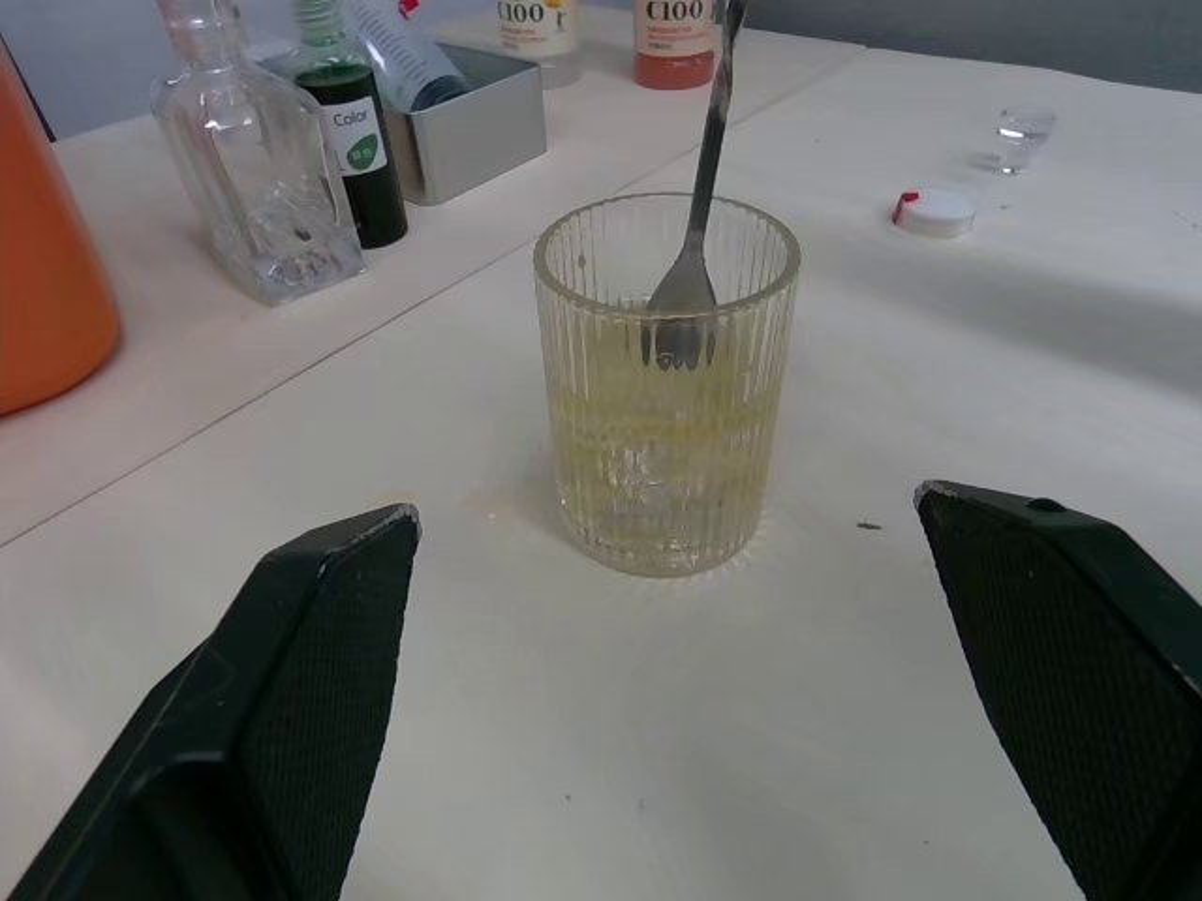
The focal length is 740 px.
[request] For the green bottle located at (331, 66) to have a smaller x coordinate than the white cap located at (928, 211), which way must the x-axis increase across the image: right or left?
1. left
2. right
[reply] 2
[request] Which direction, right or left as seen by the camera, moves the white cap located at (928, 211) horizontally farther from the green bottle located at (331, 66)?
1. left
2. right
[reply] 2
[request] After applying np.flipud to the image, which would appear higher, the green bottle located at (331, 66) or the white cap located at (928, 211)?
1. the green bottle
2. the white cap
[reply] 2
